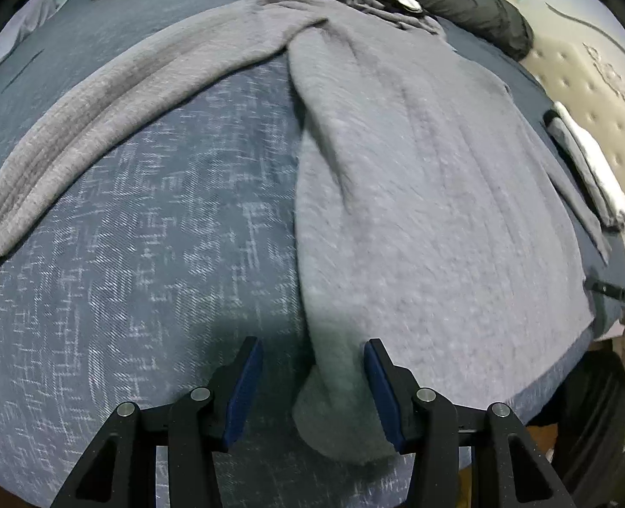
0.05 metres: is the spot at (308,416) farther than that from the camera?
Yes.
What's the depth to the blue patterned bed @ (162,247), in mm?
About 131 millimetres.
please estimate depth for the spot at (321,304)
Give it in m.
Roughly 0.128 metres from the viewpoint.
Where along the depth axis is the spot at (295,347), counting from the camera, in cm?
12.9 centimetres from the camera.
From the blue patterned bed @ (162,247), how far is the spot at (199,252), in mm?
About 23 millimetres, straight-line.
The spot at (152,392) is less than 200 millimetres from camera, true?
Yes.
